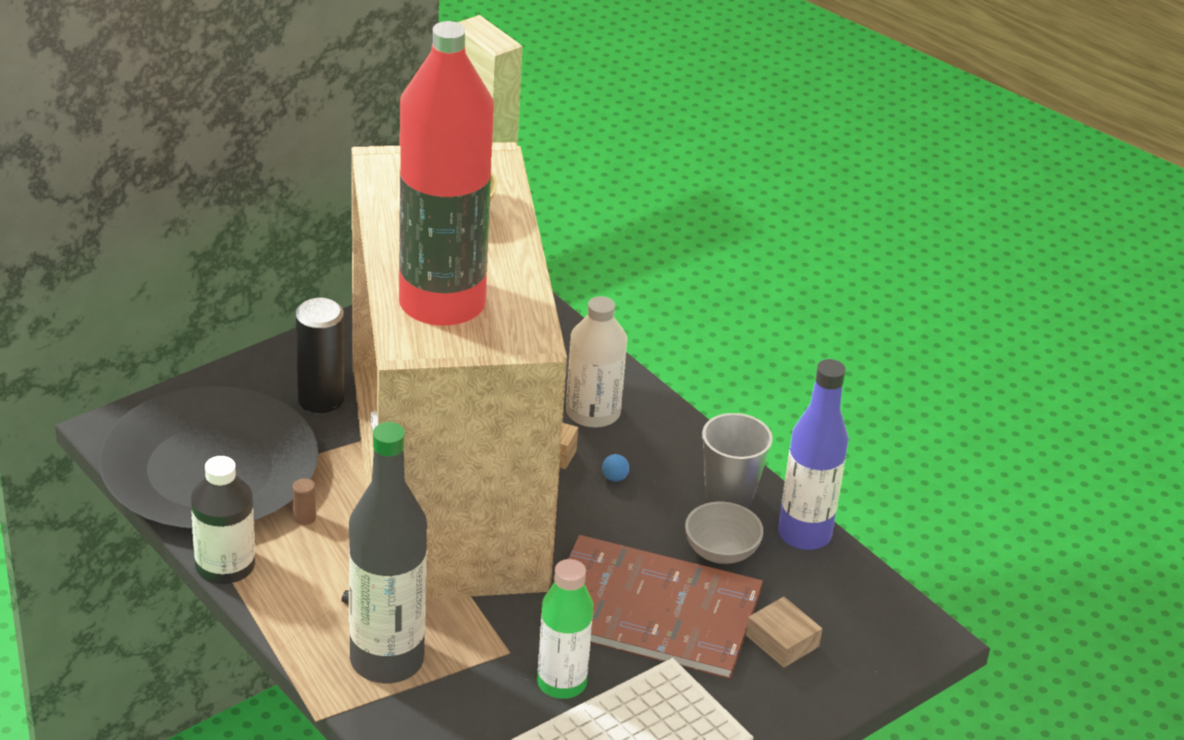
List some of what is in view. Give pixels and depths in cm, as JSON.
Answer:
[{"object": "can", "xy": [320, 355], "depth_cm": 259.6}, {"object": "bottle", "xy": [223, 524], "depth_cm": 237.7}]

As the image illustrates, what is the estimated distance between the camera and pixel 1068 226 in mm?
4425

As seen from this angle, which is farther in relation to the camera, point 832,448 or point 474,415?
point 832,448

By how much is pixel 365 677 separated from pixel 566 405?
18.99 inches

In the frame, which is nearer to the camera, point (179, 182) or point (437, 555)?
point (437, 555)

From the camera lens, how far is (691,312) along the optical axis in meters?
4.139

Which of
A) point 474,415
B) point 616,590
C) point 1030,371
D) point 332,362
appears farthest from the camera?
point 1030,371

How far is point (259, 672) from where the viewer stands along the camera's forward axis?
333.7cm

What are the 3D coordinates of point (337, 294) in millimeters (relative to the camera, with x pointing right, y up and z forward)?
(-333, 98, 3018)

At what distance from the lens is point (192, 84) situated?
2.676 meters

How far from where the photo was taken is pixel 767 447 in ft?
8.271

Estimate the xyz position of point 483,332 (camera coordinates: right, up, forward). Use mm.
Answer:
(-107, 37, 2285)

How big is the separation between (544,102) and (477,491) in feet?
7.882

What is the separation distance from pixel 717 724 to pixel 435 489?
0.368 metres

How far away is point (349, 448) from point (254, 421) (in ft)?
0.371

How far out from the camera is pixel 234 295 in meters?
2.900

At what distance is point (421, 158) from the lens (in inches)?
85.52

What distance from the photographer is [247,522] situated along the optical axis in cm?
239.6
